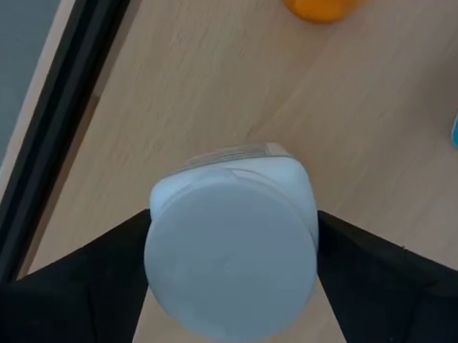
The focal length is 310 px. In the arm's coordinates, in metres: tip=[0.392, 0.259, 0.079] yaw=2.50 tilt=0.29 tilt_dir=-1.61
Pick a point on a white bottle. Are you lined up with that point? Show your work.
White bottle: pixel (232, 242)
Spot straight below the gripper: (238, 227)
Offset right in the picture ≈ 0.002 m
Offset up in the picture ≈ 0.008 m (measured in the arm's xy plane; from this camera angle, the point appears below the landing spot)
Picture right, in the arm's axes = (cos(yaw), sin(yaw)) = (cos(2.50), sin(2.50)) = (-0.801, 0.598)
Picture up, in the arm's axes = (-sin(yaw), cos(yaw)) = (-0.598, -0.801)
Move = offset right · picture right + offset up · picture up = 0.002 · (-0.801, 0.598) + 0.008 · (-0.598, -0.801) = (-0.006, -0.005) m
Goal = tip + move = (0.392, 0.259) + (-0.006, -0.005) = (0.386, 0.254) m
Length of the move = √((-0.006)² + (-0.005)²) = 0.008 m
Lined up (within 0.02 m)? 0.008 < 0.02, so yes
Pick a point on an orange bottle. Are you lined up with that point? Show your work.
Orange bottle: pixel (324, 12)
Spot straight below the gripper: (238, 227)
Offset right in the picture ≈ 0.033 m
Offset up in the picture ≈ 0.082 m
Picture right, in the arm's axes = (cos(yaw), sin(yaw)) = (cos(2.50), sin(2.50)) = (-0.801, 0.598)
Picture up, in the arm's axes = (-sin(yaw), cos(yaw)) = (-0.598, -0.801)
Move = offset right · picture right + offset up · picture up = 0.033 · (-0.801, 0.598) + 0.082 · (-0.598, -0.801) = (-0.075, -0.046) m
Goal = tip + move = (0.392, 0.259) + (-0.075, -0.046) = (0.317, 0.213) m
Length of the move = √((-0.075)² + (-0.046)²) = 0.088 m
Lined up (within 0.02 m)? 0.088 ≥ 0.02, so no
